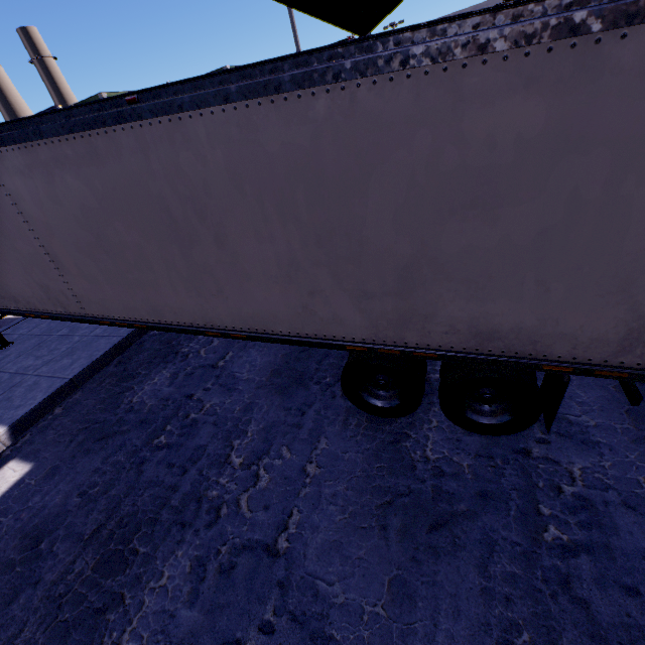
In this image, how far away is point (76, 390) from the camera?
229 inches

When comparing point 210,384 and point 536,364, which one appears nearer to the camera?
point 536,364

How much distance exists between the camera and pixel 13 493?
452 cm

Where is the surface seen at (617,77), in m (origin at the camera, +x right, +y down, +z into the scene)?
(1.79, -1.49, 1.95)

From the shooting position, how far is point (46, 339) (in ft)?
24.8

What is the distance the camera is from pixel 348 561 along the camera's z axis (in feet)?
10.5

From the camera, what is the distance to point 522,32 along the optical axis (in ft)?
6.45

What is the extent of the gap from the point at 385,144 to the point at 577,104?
124 cm

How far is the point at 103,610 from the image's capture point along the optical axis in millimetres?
3193

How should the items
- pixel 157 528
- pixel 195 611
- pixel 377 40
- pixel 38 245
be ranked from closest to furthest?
pixel 377 40 → pixel 195 611 → pixel 157 528 → pixel 38 245

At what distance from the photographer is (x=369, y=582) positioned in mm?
3025

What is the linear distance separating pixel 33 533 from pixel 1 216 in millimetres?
4310

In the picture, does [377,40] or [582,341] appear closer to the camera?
[377,40]

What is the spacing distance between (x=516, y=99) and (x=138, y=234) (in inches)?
158

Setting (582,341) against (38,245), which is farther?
(38,245)

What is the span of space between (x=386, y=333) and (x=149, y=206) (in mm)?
3044

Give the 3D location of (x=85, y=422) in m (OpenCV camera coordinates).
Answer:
(-4.02, 1.70, 5.47)

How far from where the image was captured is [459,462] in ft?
12.6

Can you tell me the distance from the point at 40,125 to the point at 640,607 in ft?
23.9

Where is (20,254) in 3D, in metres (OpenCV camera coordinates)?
(-4.70, -1.06, 5.02)

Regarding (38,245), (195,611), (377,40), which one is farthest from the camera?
(38,245)

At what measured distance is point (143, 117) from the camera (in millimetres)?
3064

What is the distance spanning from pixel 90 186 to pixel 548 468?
243 inches
